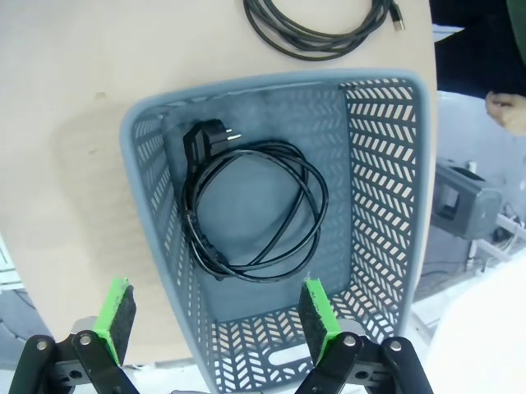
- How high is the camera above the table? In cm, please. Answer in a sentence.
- The lens's height over the table is 30.7 cm.
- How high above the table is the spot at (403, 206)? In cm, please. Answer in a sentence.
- Measured up from the table, the spot at (403, 206) is at 10.2 cm.
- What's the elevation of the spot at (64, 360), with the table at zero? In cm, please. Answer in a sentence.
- The spot at (64, 360) is 24.2 cm above the table.
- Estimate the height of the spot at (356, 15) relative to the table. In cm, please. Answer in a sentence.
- The spot at (356, 15) is 0.0 cm above the table.
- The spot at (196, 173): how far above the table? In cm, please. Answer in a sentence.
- Measured up from the table, the spot at (196, 173) is at 2.9 cm.
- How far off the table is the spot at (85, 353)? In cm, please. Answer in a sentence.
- The spot at (85, 353) is 24.3 cm above the table.
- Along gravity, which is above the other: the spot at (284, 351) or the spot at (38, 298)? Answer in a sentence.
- The one that's higher is the spot at (284, 351).
